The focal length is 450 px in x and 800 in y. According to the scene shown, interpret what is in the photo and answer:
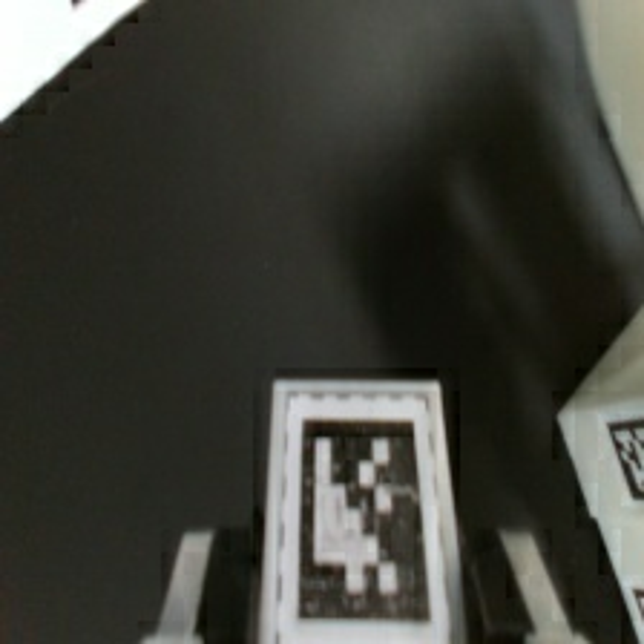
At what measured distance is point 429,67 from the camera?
0.731ft

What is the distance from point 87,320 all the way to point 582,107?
0.795 feet

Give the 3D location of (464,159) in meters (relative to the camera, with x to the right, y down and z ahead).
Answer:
(0.067, -0.043, 0.220)

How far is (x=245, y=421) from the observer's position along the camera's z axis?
0.185m

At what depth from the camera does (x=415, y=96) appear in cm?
21.9

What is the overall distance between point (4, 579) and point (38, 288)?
0.060 metres

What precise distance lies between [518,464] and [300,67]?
0.143 m

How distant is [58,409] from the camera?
6.75 inches

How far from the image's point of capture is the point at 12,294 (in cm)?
17.3

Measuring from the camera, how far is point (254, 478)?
0.600 ft

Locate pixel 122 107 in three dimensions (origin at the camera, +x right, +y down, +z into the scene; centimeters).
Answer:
(-8.5, -4.9, 19.0)

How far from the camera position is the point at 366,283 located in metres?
0.202

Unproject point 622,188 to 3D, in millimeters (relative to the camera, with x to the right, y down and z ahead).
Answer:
(154, -38, 237)

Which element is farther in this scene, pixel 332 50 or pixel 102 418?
pixel 332 50

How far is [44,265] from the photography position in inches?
6.94

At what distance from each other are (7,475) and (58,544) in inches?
0.93

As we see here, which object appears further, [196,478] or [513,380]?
[513,380]

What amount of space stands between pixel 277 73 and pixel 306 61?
1.4cm

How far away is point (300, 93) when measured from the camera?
0.207 m

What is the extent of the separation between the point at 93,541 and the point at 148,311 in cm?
5.2
